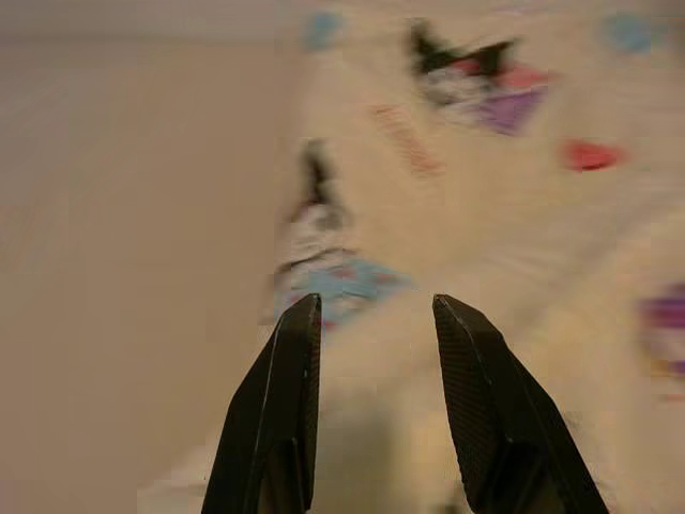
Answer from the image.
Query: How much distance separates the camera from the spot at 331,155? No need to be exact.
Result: 54 centimeters
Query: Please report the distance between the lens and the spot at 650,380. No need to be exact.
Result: 37 centimeters
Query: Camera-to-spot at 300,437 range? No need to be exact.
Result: 7 centimeters
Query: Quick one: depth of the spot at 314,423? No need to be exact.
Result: 8 centimeters
